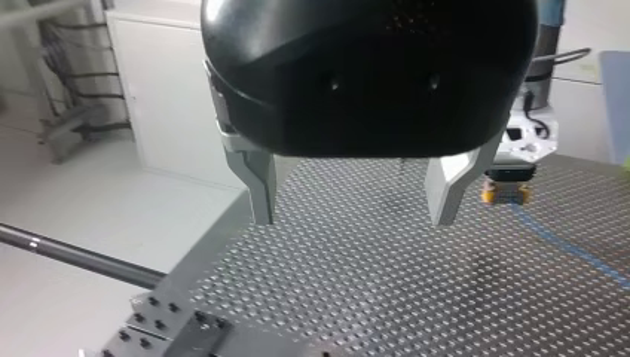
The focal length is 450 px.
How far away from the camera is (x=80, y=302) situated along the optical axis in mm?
1658

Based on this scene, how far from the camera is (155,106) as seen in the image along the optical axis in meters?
2.130

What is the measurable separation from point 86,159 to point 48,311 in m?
1.062

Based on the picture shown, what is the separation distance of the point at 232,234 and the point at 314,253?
138 millimetres

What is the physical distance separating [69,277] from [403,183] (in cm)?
148.4

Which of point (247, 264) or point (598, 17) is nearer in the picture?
point (247, 264)

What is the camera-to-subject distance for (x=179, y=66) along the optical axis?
1961 mm

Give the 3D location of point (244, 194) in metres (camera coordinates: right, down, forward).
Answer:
(-0.137, 0.003, 0.818)

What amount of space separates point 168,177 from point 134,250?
564 mm

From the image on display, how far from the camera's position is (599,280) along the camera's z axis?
66.8cm

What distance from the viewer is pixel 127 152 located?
2.532 metres

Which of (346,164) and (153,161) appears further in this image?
(153,161)

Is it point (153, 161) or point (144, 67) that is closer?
point (144, 67)

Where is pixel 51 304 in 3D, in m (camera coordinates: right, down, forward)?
(-0.980, 0.406, 1.651)

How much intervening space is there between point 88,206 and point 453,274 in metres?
1.930

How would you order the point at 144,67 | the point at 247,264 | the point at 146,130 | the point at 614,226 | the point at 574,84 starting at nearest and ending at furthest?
the point at 247,264, the point at 614,226, the point at 574,84, the point at 144,67, the point at 146,130

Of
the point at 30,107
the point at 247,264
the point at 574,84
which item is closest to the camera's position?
the point at 247,264

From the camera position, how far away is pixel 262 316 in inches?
23.24

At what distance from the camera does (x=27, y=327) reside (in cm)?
156.0

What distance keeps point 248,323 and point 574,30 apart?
1363 mm

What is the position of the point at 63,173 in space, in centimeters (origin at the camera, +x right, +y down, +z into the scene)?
(-132.0, -9.9, 233.0)

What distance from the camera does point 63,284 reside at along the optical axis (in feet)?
5.679

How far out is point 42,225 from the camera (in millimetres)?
1991
